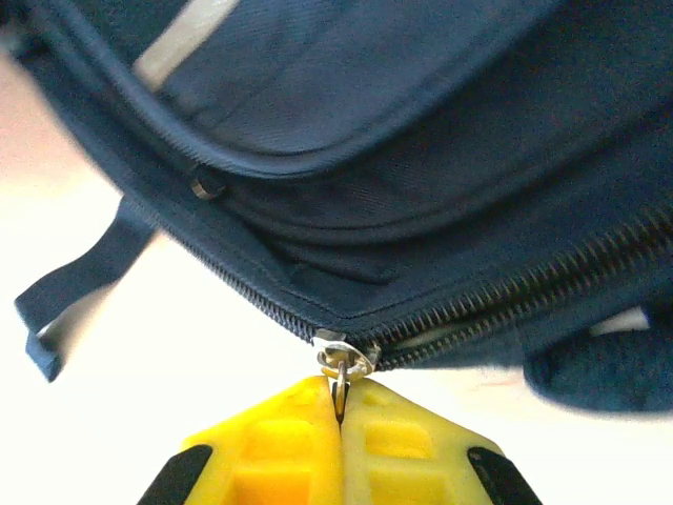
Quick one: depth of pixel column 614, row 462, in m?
approx. 0.130 metres

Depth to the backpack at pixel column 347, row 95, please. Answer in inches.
approx. 4.8 inches

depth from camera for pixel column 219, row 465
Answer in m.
approx. 0.059 metres

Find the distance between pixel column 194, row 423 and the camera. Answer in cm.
approx. 18.1 centimetres

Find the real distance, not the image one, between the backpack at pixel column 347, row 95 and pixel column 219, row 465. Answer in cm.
approx. 10.1 centimetres

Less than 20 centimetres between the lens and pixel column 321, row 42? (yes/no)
yes

